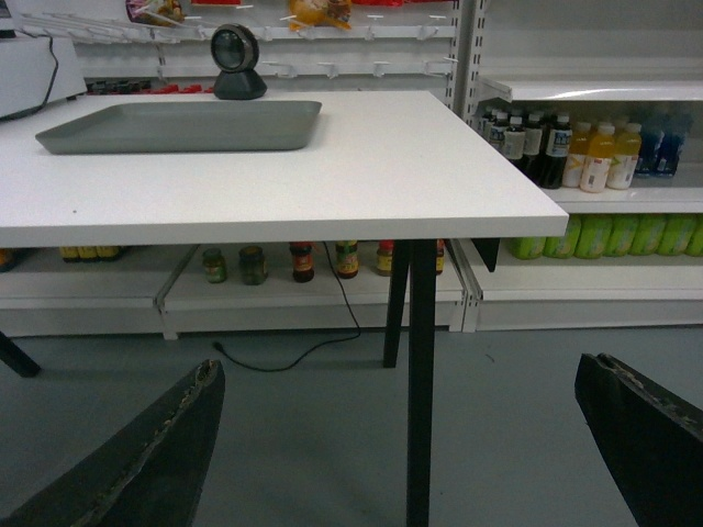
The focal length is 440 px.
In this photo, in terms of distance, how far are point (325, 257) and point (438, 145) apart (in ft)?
2.939

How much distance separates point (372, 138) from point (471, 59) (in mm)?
907

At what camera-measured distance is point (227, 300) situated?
1.301 m

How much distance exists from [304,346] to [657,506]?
51.82 inches

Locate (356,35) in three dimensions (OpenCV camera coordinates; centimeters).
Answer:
(-0.9, -70.2, 129.8)

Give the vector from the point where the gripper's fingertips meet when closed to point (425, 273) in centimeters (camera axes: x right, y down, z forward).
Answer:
(8.5, -1.9, 52.4)

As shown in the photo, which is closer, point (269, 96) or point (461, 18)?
point (269, 96)

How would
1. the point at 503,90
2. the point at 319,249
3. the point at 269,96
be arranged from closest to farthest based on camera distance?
1. the point at 269,96
2. the point at 503,90
3. the point at 319,249

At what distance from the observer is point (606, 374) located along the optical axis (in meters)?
0.090

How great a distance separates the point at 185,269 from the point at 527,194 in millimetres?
1248

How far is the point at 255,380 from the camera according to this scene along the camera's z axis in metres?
1.238

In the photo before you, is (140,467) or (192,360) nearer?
(140,467)

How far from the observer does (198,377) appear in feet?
0.292

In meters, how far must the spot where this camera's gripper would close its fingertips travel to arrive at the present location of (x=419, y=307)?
0.565

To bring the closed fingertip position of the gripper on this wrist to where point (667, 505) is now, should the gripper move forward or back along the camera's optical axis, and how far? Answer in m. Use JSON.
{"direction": "back", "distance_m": 0.025}

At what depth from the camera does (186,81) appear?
1361mm

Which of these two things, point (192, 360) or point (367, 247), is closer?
point (192, 360)

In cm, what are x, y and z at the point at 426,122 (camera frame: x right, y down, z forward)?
(11.6, -25.6, 75.2)

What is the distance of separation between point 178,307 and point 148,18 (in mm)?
835

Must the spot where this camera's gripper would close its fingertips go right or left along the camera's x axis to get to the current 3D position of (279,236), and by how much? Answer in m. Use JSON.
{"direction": "left", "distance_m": 0.084}

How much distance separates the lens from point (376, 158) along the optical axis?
57.1cm

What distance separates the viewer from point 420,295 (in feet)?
2.141

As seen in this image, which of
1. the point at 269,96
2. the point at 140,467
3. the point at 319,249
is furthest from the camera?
the point at 319,249

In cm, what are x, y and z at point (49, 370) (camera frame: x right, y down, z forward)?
(-90.3, 29.1, 127.0)

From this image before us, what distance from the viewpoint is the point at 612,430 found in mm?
88

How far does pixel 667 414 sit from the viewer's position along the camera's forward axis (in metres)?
0.078

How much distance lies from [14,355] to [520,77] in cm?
162.2
